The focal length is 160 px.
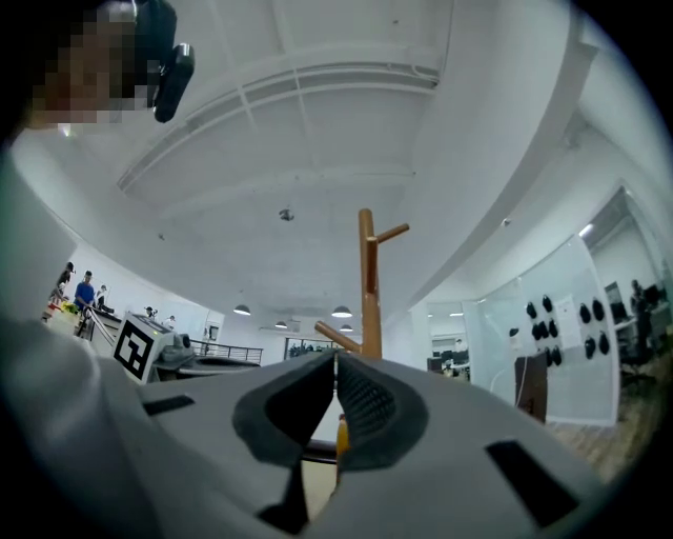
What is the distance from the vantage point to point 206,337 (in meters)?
5.329

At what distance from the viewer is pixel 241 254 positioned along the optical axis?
12.720 ft

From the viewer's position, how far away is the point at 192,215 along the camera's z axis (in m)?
2.705

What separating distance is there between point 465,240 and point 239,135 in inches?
113.25

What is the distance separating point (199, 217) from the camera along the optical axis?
9.096ft

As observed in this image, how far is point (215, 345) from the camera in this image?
487.5cm

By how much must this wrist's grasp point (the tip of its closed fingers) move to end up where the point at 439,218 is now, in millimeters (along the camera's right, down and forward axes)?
(1061, -594, 1333)

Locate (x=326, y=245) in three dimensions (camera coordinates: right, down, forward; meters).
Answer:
(-0.244, -0.557, 3.528)

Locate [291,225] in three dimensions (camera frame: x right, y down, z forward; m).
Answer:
(-0.909, -0.895, 3.038)

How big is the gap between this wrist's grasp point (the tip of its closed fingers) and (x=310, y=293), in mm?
5585

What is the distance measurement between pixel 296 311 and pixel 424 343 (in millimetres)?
5448

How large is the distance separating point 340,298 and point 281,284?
7.059 feet

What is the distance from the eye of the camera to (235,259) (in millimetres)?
4087

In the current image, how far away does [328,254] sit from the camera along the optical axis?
3.779 m

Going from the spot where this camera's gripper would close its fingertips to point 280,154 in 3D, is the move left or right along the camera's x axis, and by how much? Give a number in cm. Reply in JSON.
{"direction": "left", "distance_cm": 79.8}

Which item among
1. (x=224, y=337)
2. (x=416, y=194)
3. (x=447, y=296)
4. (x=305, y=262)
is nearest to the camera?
(x=416, y=194)

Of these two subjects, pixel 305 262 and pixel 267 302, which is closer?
pixel 305 262

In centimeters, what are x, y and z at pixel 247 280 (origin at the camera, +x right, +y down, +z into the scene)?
(-307.7, 34.1, 501.7)

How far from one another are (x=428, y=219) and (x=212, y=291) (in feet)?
21.896

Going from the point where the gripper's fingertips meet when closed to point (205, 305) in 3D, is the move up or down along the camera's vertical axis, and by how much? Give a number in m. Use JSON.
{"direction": "down", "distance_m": 1.201}

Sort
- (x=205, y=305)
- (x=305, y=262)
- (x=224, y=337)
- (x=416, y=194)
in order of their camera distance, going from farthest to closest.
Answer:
(x=224, y=337)
(x=205, y=305)
(x=305, y=262)
(x=416, y=194)

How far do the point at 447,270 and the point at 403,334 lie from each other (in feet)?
8.379

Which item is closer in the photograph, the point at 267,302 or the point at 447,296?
the point at 447,296

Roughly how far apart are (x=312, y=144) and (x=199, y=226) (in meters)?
3.276

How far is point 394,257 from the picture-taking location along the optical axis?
318.6cm

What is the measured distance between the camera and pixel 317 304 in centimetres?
626.2
